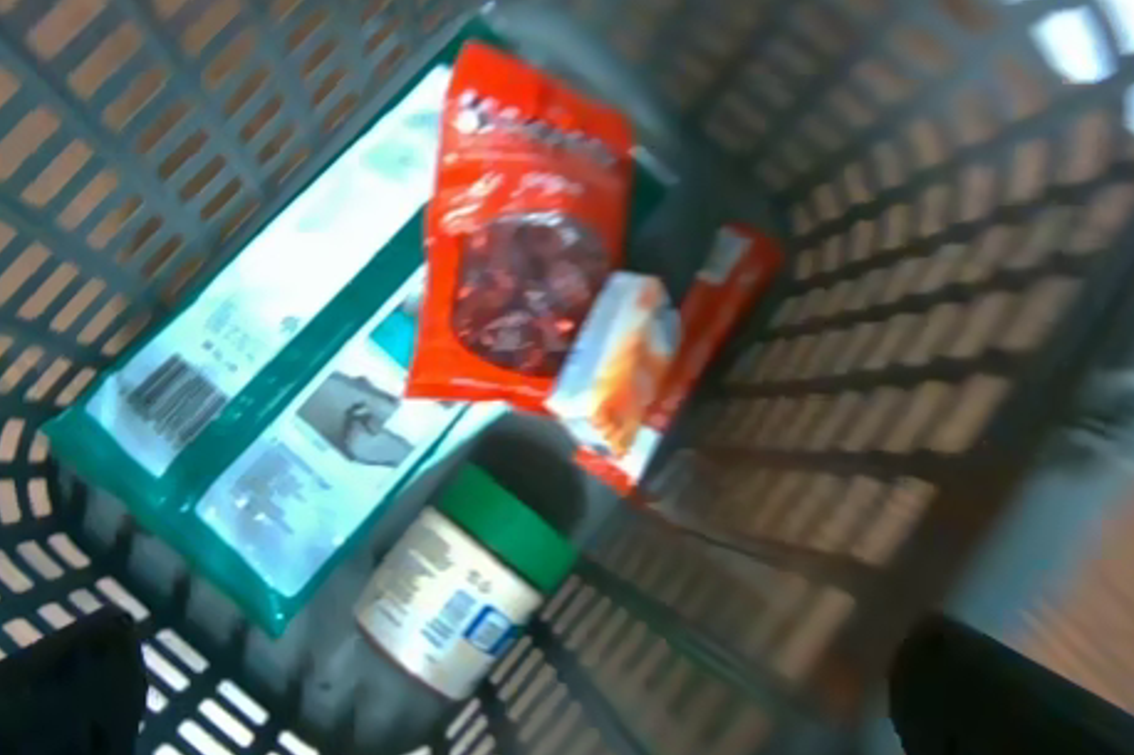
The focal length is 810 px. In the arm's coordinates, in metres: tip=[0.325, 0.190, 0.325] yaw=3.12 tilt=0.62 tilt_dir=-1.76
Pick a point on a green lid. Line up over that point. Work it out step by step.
Green lid: pixel (508, 528)
Spot straight below the gripper: (442, 541)
Error right in the picture ≈ 0.028 m
Error up in the picture ≈ 0.006 m
Picture right, in the arm's axes = (cos(yaw), sin(yaw)) = (cos(3.12), sin(3.12)) = (-1.000, 0.022)
Picture up, in the arm's axes = (-sin(yaw), cos(yaw)) = (-0.022, -1.000)
Move = error right × picture right + error up × picture up = 0.028 × (-1.000, 0.022) + 0.006 × (-0.022, -1.000) = (-0.028, -0.005) m
Target = tip + move = (0.325, 0.190) + (-0.028, -0.005) = (0.297, 0.185) m
Distance to move = √((-0.028)² + (-0.005)²) = 0.028 m
Already lined up (within 0.02 m)? 0.028 ≥ 0.02, so no
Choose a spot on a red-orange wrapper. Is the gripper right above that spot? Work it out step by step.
Red-orange wrapper: pixel (729, 285)
Spot straight below the gripper: (442, 541)
Error right in the picture ≈ 0.148 m
Error up in the picture ≈ 0.128 m
Picture right, in the arm's axes = (cos(yaw), sin(yaw)) = (cos(3.12), sin(3.12)) = (-1.000, 0.022)
Picture up, in the arm's axes = (-sin(yaw), cos(yaw)) = (-0.022, -1.000)
Move = error right × picture right + error up × picture up = 0.148 × (-1.000, 0.022) + 0.128 × (-0.022, -1.000) = (-0.151, -0.125) m
Target = tip + move = (0.325, 0.190) + (-0.151, -0.125) = (0.174, 0.065) m
Distance to move = √((-0.151)² + (-0.125)²) = 0.196 m
Lined up (within 0.02 m)? 0.196 ≥ 0.02, so no
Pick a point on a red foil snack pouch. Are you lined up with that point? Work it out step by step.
Red foil snack pouch: pixel (513, 251)
Spot straight below the gripper: (442, 541)
Error right in the picture ≈ 0.030 m
Error up in the picture ≈ 0.130 m
Picture right, in the arm's axes = (cos(yaw), sin(yaw)) = (cos(3.12), sin(3.12)) = (-1.000, 0.022)
Picture up, in the arm's axes = (-sin(yaw), cos(yaw)) = (-0.022, -1.000)
Move = error right × picture right + error up × picture up = 0.030 × (-1.000, 0.022) + 0.130 × (-0.022, -1.000) = (-0.033, -0.129) m
Target = tip + move = (0.325, 0.190) + (-0.033, -0.129) = (0.292, 0.061) m
Distance to move = √((-0.033)² + (-0.129)²) = 0.133 m
Lined up (within 0.02 m)? 0.133 ≥ 0.02, so no
